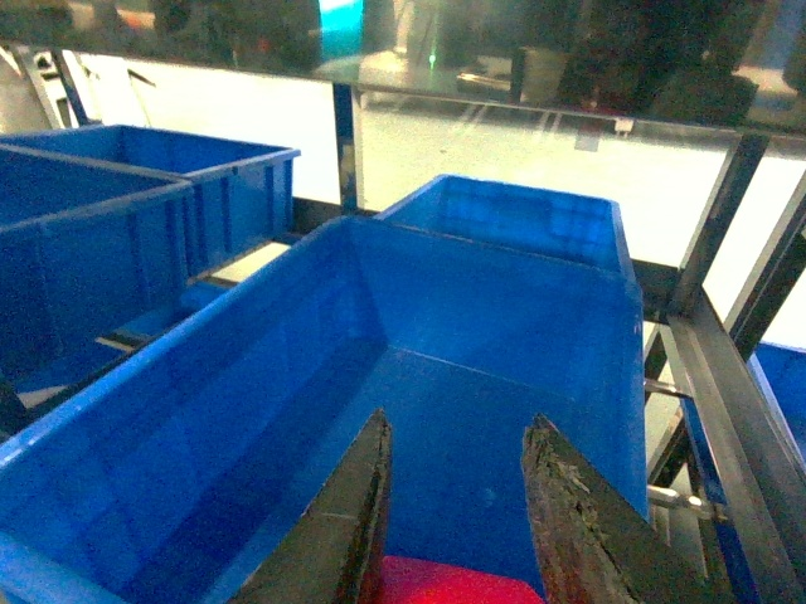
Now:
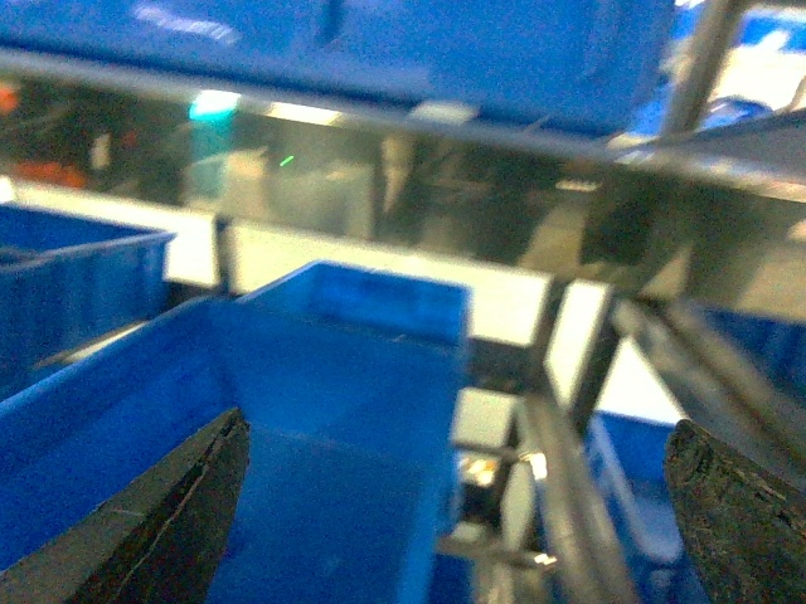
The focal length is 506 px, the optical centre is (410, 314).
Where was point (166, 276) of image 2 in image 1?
[292, 192]
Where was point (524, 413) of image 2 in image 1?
[670, 342]
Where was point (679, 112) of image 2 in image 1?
out of view
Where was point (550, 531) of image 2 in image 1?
[715, 475]
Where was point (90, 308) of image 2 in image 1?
[228, 228]
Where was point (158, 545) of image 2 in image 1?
on the gripper
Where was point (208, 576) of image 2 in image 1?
on the gripper
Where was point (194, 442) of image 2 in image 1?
on the gripper
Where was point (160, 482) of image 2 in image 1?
on the gripper
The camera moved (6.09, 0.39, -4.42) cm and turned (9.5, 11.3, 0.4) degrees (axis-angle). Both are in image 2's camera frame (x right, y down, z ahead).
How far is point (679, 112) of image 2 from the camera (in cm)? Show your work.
Match in image 1: out of view, so can't triangulate
Depth ≈ 75.4 cm
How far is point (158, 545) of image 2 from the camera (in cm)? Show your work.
Match in image 1: it moves with the camera, so can't triangulate
Depth ≈ 7.0 cm
